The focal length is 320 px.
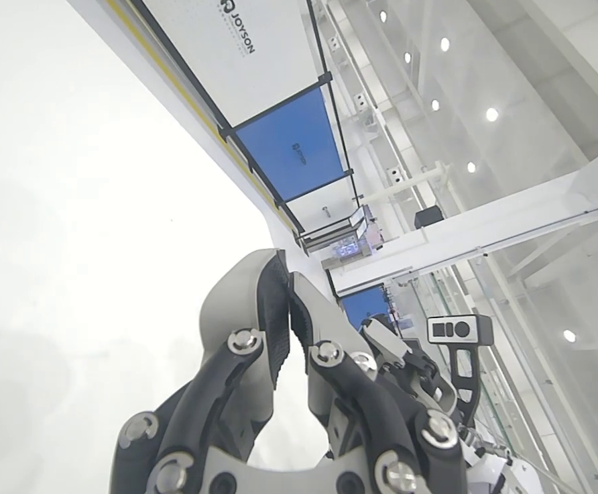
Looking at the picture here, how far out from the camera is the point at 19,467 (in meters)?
0.143

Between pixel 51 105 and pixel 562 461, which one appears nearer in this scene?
pixel 51 105

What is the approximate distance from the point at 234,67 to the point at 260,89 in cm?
24.1

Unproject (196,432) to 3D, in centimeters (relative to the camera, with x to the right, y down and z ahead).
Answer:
(-2.2, 4.0, 6.3)

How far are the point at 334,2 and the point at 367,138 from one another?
2.268m

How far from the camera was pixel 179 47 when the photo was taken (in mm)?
1983

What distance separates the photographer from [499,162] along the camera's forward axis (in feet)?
11.969

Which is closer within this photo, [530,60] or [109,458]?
[109,458]

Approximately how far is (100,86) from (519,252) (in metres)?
4.553

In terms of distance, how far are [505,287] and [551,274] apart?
647 millimetres

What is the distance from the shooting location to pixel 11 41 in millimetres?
241

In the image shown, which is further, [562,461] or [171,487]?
[562,461]

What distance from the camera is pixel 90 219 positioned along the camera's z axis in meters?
0.259

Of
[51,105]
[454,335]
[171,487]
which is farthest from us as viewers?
[454,335]

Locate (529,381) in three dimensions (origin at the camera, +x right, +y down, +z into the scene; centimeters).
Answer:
(305.0, 177.0, 405.4)

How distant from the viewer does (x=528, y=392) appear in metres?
4.202

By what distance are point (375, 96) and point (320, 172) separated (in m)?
2.564

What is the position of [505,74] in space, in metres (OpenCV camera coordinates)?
(2.032, -1.692, 3.210)

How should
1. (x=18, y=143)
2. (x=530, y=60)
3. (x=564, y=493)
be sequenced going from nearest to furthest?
(x=18, y=143) → (x=530, y=60) → (x=564, y=493)

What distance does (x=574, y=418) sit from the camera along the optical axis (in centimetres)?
351.5

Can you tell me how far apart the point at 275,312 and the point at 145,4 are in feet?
7.730

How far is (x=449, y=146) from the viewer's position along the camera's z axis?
14.647 ft

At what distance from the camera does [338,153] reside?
306.9cm
